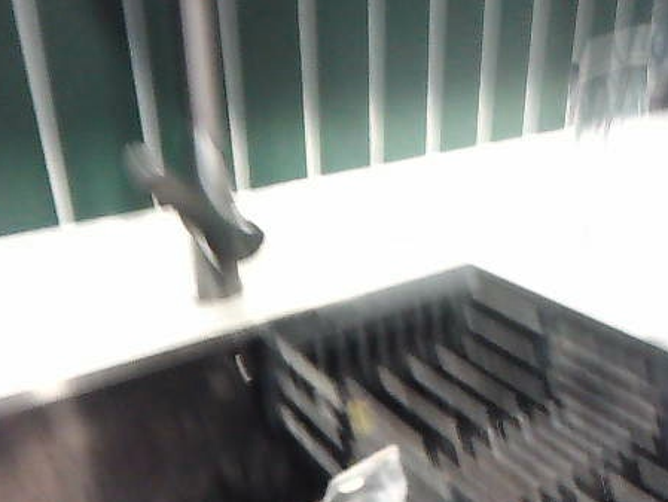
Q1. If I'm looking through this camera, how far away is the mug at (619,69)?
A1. 0.883 meters

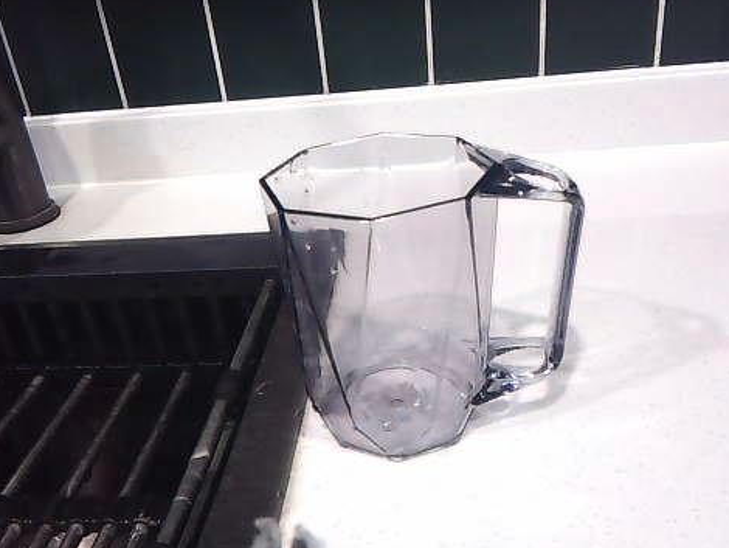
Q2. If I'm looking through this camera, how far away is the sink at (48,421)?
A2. 0.404 meters

